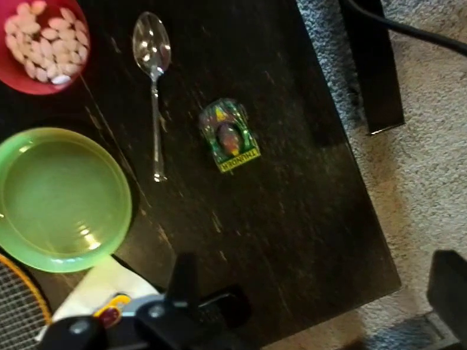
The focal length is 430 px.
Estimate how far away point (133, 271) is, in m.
0.588
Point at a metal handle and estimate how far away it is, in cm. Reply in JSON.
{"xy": [159, 175], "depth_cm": 55.3}
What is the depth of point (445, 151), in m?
0.942
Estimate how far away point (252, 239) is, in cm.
57.8
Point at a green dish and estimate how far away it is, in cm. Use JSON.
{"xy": [54, 187], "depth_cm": 55.4}
